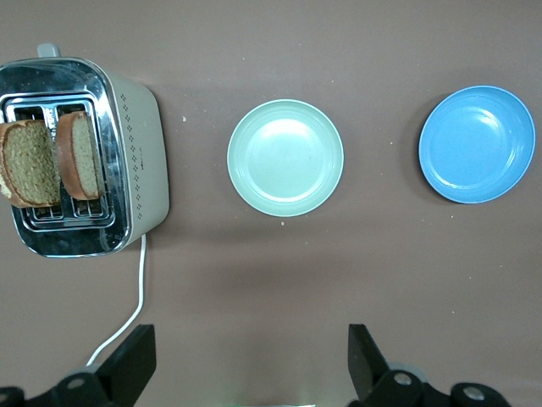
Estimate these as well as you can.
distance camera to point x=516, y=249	611 mm
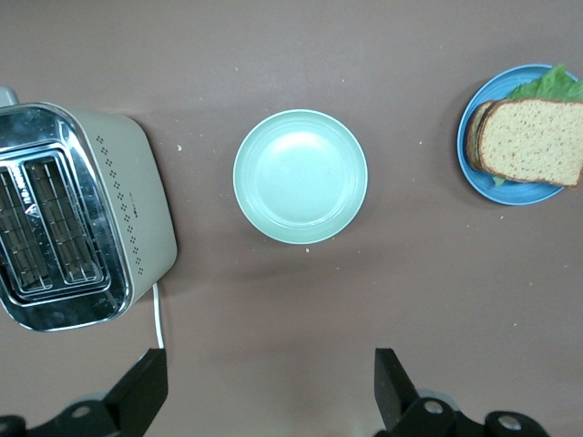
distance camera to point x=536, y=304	588 mm
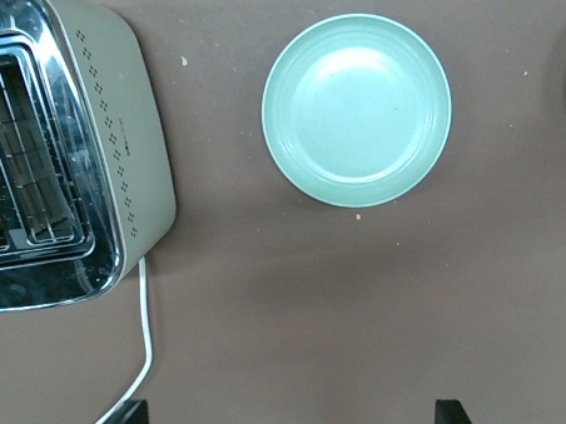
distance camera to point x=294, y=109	525 mm
